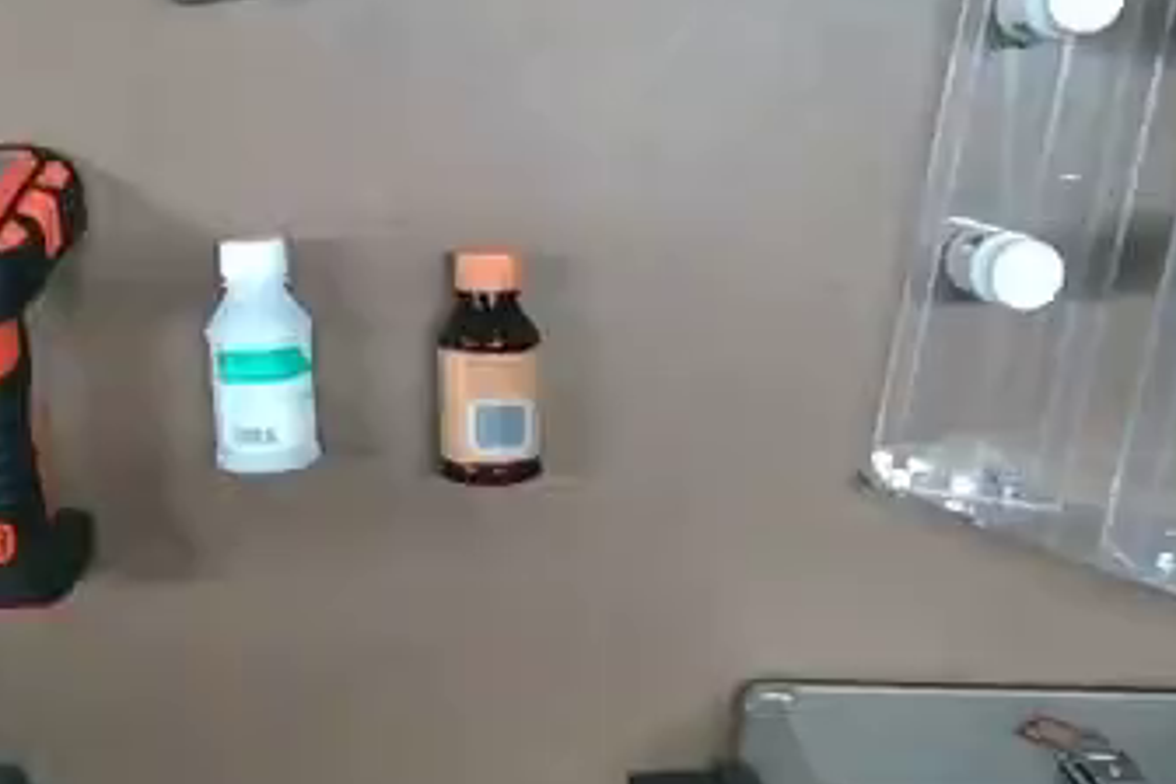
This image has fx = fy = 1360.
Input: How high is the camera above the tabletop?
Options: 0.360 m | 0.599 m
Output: 0.599 m
